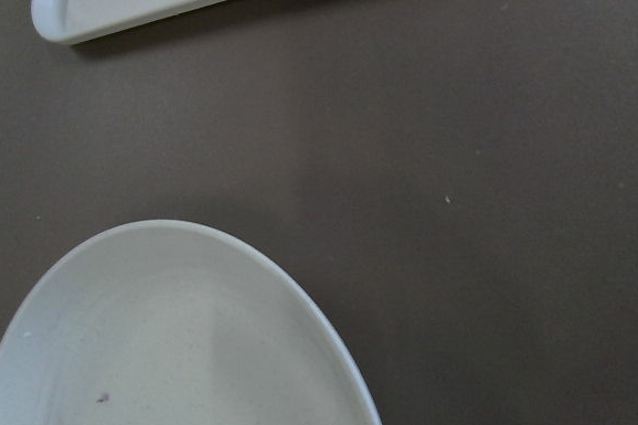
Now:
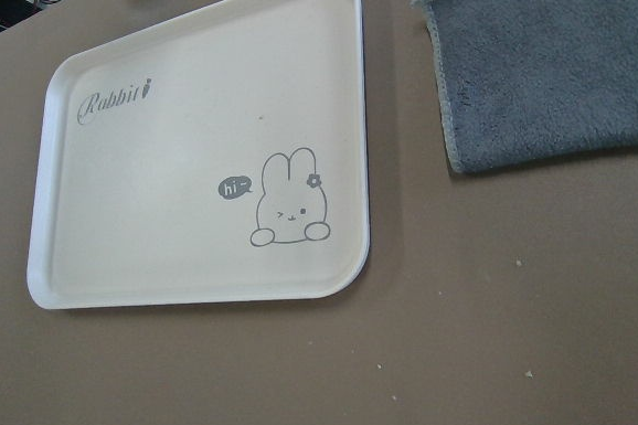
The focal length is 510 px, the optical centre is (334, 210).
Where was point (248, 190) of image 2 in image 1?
out of view
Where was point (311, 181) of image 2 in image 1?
out of view
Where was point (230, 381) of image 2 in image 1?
[353, 92]
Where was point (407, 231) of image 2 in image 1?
out of view
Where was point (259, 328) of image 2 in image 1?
[407, 6]
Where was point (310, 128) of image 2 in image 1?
out of view
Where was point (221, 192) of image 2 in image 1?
out of view
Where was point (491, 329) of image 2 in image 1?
out of view
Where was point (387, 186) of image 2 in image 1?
out of view
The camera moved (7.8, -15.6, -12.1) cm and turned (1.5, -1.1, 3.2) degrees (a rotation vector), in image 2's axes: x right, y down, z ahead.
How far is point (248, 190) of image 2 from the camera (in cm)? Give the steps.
Same point in image 1: out of view, so can't triangulate
Depth ≈ 35.4 cm
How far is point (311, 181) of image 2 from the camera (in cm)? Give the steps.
Same point in image 1: out of view, so can't triangulate
Depth ≈ 33.3 cm
